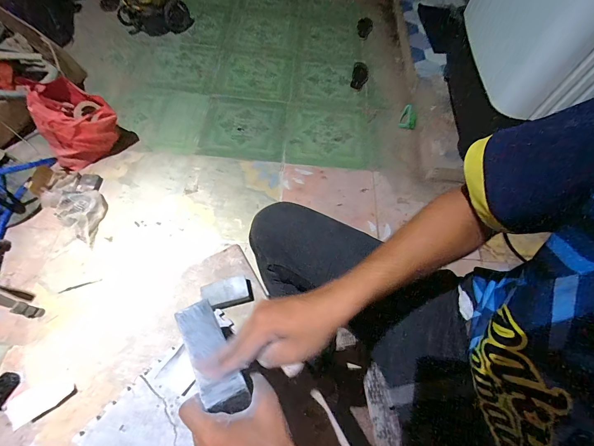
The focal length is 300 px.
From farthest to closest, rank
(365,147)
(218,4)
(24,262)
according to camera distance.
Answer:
(218,4), (365,147), (24,262)

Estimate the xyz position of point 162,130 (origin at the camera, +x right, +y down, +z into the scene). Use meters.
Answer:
(-0.609, -0.418, 1.358)

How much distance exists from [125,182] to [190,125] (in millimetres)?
382

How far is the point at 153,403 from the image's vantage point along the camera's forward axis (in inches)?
20.73

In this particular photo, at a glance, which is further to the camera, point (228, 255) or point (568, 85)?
point (568, 85)

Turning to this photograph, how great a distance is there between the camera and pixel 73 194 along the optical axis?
1099 millimetres

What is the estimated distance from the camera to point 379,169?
1316 mm

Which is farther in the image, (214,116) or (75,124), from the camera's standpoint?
(214,116)

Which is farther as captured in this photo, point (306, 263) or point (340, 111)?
point (340, 111)

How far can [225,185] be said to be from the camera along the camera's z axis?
4.065ft

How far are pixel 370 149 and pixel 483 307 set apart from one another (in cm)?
104.6

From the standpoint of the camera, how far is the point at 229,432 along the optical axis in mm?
280

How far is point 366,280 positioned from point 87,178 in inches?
49.91

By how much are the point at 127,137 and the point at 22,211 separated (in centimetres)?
47.4

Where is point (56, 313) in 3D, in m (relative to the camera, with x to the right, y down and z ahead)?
(-0.783, 0.295, 0.976)

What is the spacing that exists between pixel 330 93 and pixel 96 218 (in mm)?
1171

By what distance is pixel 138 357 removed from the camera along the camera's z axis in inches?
22.42

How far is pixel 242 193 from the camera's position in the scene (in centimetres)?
122.8

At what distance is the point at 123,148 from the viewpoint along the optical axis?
1.30 meters

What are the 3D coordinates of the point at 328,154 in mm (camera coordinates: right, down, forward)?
(139, -306, 1341)

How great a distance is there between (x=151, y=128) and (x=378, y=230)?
42.92 inches

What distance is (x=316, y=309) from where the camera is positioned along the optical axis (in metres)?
0.32

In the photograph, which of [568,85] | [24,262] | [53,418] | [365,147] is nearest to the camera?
[53,418]
